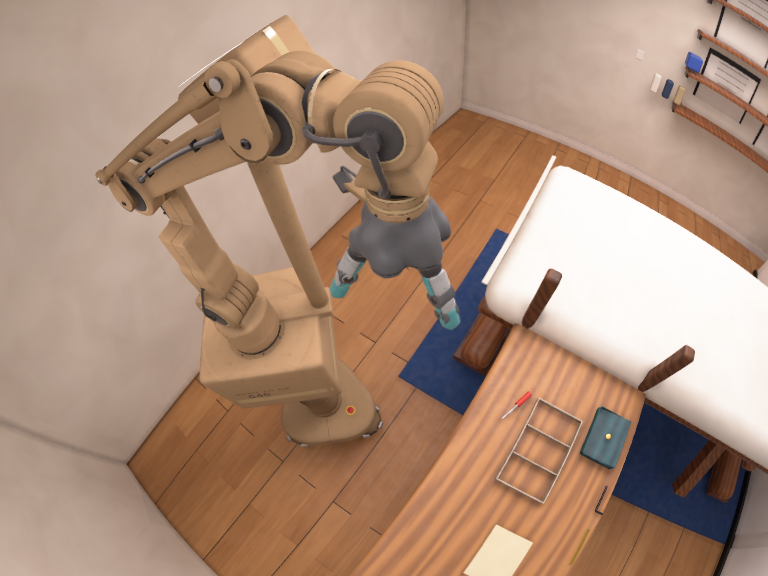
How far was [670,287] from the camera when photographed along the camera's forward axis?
3.577 ft

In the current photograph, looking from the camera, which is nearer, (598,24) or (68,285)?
(68,285)

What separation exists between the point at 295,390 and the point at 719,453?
215.2cm

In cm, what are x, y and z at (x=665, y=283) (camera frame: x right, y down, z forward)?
(116.8, -1.9, 110.3)

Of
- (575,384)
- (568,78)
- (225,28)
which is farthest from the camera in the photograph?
(568,78)

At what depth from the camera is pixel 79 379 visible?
122.4 centimetres

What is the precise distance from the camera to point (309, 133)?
0.238 meters

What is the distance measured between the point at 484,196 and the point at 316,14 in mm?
1889

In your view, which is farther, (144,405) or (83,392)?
(144,405)

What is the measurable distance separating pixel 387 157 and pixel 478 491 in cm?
99.6

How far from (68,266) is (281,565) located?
1789 mm

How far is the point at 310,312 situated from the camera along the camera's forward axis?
908 mm

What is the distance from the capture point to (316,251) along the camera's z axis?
2.507 m

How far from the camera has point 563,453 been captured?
2.994ft

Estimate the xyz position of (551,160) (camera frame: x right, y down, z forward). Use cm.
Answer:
(84.8, -64.6, 153.0)

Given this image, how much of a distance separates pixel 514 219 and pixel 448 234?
2.443 metres

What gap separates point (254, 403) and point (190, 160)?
88.1 centimetres

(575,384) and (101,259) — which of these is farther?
(101,259)

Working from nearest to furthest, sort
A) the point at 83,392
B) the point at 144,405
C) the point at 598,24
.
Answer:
1. the point at 83,392
2. the point at 144,405
3. the point at 598,24

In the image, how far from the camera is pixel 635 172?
9.072ft

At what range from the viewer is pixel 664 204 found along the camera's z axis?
8.508 feet

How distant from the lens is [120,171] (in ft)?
1.244

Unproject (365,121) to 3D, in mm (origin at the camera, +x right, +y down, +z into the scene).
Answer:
(-13, -113, 216)
